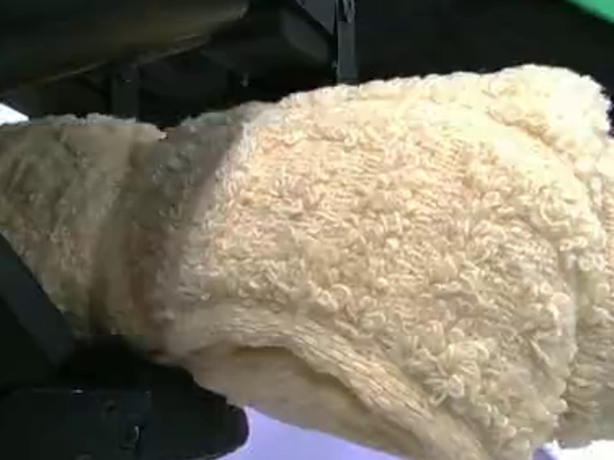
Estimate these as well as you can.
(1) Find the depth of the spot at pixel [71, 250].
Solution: The camera is 9.5 centimetres from the spot at pixel [71, 250].
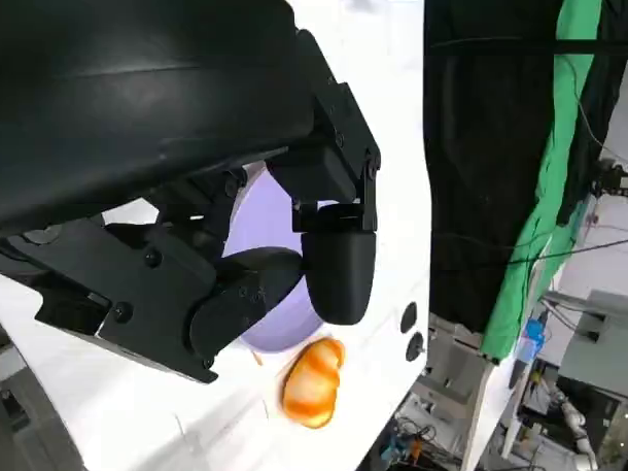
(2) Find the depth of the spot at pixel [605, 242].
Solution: The camera is 148.4 centimetres from the spot at pixel [605, 242].
